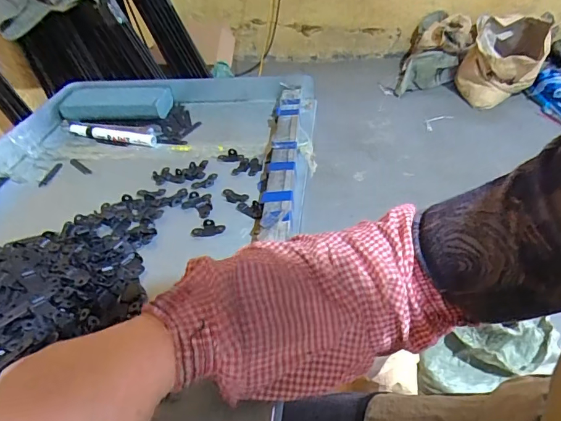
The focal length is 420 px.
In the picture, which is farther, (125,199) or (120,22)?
(120,22)

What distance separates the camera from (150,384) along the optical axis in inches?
9.58

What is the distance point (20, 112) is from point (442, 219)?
1.39 meters

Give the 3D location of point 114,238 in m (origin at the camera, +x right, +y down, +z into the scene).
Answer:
(-0.170, 0.030, 0.446)

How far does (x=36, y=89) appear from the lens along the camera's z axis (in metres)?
1.54

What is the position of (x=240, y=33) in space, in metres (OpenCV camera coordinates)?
(-0.221, -1.004, 2.412)

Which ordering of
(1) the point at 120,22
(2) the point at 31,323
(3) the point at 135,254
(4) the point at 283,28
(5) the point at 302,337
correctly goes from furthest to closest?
(4) the point at 283,28, (1) the point at 120,22, (3) the point at 135,254, (2) the point at 31,323, (5) the point at 302,337

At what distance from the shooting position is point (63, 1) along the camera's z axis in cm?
121.8

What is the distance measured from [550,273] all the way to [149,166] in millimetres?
460

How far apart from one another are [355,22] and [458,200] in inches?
93.32

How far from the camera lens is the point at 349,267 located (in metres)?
0.31

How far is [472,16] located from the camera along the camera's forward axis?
2.31 m

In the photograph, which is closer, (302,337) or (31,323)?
(302,337)

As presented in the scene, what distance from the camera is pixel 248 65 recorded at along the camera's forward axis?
2.63 meters

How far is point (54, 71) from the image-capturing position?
1.50m

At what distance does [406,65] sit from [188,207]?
2146mm

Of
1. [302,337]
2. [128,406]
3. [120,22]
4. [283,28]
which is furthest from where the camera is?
[283,28]

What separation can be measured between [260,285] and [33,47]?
1501 mm

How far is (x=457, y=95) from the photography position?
2154 mm

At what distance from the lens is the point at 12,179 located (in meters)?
0.56

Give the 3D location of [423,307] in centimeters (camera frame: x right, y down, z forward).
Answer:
(11.5, 7.8, 32.6)

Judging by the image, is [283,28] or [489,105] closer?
[489,105]

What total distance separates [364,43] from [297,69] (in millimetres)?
429
